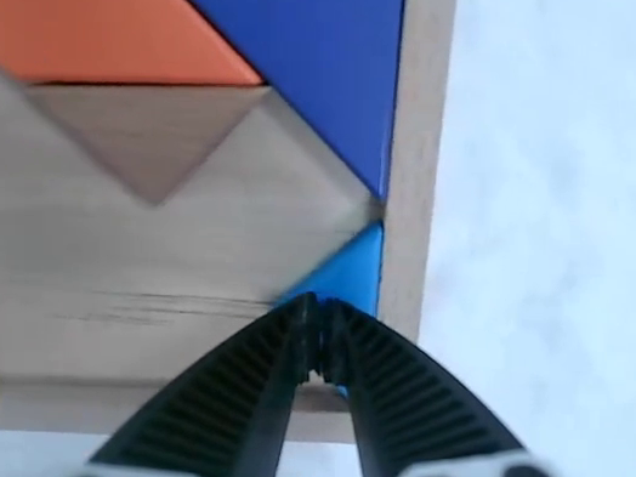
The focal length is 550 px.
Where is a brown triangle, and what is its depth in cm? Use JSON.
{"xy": [147, 137], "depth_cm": 11.5}
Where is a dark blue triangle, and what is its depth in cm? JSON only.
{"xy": [297, 29], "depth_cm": 10.3}
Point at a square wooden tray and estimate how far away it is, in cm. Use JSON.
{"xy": [421, 125], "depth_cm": 11.0}
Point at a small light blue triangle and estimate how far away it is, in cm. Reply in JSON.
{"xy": [355, 266], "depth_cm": 12.3}
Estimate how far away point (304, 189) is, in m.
0.122
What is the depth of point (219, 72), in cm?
10.7
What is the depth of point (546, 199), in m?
0.123
